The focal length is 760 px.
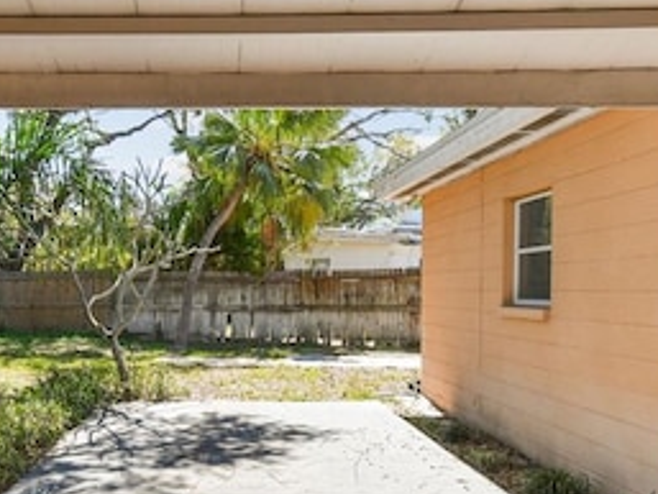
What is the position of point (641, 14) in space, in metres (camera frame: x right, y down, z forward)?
(0.95, -0.72, 2.65)

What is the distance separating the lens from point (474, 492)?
526 cm

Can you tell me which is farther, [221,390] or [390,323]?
[390,323]

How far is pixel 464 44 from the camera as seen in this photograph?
2.90 meters

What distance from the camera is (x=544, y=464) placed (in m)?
6.40

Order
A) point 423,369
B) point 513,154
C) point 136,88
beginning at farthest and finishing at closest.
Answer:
point 423,369
point 513,154
point 136,88

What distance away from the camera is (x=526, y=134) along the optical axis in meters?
6.25

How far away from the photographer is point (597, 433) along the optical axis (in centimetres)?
560

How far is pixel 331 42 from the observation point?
274 centimetres

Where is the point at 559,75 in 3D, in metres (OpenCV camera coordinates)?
(0.89, -0.68, 3.33)

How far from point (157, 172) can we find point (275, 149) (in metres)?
6.50

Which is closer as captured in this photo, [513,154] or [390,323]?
[513,154]

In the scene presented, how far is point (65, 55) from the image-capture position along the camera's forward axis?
2721 mm

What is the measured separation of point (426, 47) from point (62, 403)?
6043 millimetres

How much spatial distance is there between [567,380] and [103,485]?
3.54 m

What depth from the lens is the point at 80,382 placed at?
28.1 ft

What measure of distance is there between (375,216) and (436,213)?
22.4 metres

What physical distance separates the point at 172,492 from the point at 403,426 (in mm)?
3122

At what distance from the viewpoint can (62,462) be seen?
5.69m

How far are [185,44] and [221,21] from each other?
0.28 meters

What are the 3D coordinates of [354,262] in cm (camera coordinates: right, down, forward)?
(66, 54, 2445)

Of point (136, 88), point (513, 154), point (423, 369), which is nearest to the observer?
point (136, 88)

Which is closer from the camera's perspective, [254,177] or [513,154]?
[513,154]
